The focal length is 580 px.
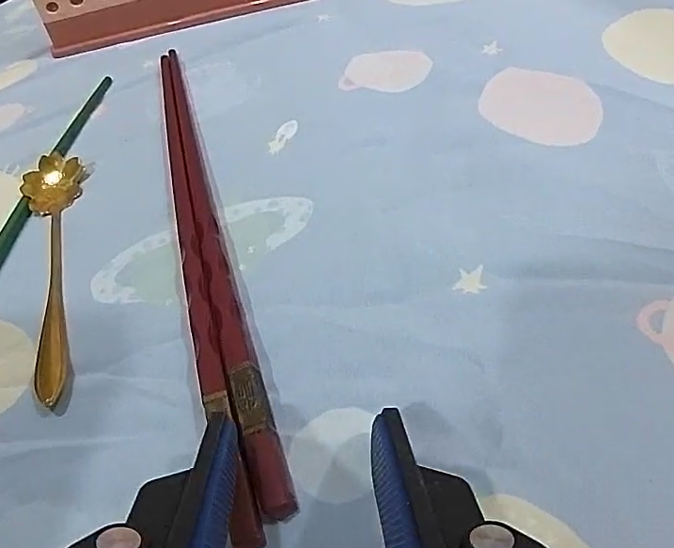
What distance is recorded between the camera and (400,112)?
0.688 feet

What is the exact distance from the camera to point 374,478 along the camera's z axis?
0.112 m

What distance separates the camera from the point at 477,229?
0.167 metres

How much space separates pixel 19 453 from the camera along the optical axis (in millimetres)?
141

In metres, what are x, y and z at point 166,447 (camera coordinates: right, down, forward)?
(-0.042, 0.043, 0.137)

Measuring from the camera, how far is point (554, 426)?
4.91 inches

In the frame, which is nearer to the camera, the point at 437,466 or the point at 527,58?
the point at 437,466

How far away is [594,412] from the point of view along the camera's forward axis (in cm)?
12.5

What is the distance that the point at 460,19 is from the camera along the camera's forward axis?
0.827 ft

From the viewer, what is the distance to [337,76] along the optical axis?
0.234 metres

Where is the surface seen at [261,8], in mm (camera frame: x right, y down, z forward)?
(-40, -148, 299)

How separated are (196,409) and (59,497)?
0.045 meters

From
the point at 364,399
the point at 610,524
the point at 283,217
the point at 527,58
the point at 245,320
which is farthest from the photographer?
the point at 527,58

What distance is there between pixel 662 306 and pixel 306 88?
160mm

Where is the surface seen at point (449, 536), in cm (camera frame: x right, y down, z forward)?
(1.7, 3.9, 8.0)

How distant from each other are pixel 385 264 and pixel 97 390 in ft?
0.292

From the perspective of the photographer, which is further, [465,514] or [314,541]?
[314,541]

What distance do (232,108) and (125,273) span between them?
8.9 centimetres

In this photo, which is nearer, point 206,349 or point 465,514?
point 465,514

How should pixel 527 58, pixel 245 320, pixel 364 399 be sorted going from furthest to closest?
pixel 527 58 > pixel 245 320 > pixel 364 399

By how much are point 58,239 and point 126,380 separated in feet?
0.250

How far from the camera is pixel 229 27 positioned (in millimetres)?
288

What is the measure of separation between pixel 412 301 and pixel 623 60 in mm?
153
